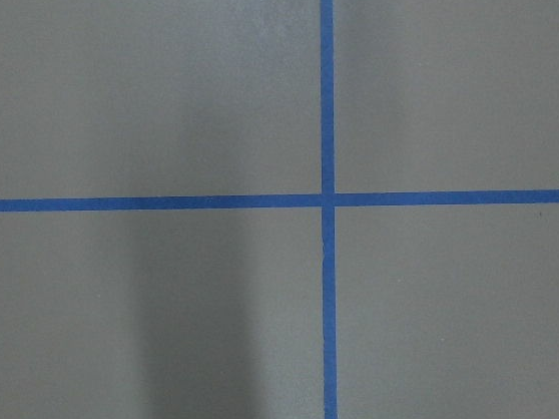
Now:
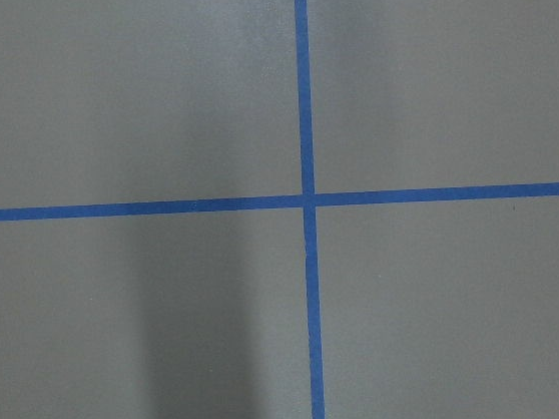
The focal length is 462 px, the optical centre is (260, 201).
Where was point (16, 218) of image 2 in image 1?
[20, 208]
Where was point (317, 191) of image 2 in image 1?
[337, 191]
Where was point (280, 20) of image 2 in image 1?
[303, 9]
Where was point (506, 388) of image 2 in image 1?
[523, 398]
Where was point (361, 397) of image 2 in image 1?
[374, 404]
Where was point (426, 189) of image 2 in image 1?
[450, 192]
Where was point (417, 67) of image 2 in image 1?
[446, 64]
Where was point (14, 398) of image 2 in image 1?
[14, 395]
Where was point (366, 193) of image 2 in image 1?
[387, 195]
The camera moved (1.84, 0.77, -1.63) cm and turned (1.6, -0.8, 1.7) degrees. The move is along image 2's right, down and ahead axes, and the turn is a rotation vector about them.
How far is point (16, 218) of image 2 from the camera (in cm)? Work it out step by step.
Same point in image 1: (20, 208)
Lens distortion: small
Corrected for the turn = (20, 208) rotated by (-1.6, 0.8, -1.7) degrees = (28, 228)
Shift in x = 28 − 16 = 12 px
Pixels from centre = 28 − 260 = -232 px
Depth = (focal length × move right − pixels from centre × move ahead) / shift = (462 × 1.84 − (-232) × (-1.63)) / 12 = (850.08 − 378.16) / 12 = 471.92 / 12 = 39.3 cm
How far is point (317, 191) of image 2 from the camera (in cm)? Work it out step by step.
Same point in image 1: (337, 191)
Lens distortion: small
Corrected for the turn = (337, 191) rotated by (-1.6, 0.8, -1.7) degrees = (343, 202)
Shift in x = 343 − 317 = 26 px
Pixels from centre = 343 − 260 = 83 px
Depth = (focal length × move right − pixels from centre × move ahead) / shift = (462 × 1.84 − 83 × (-1.63)) / 26 = (850.08 − (-135.29)) / 26 = 985.37 / 26 = 37.9 cm
